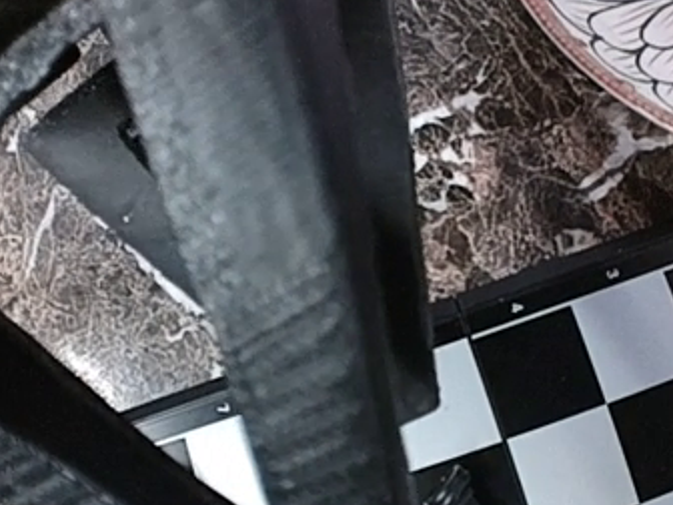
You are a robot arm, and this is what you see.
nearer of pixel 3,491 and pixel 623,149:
Pixel 3,491.
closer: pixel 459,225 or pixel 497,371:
Pixel 497,371.
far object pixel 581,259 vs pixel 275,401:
Pixel 581,259.
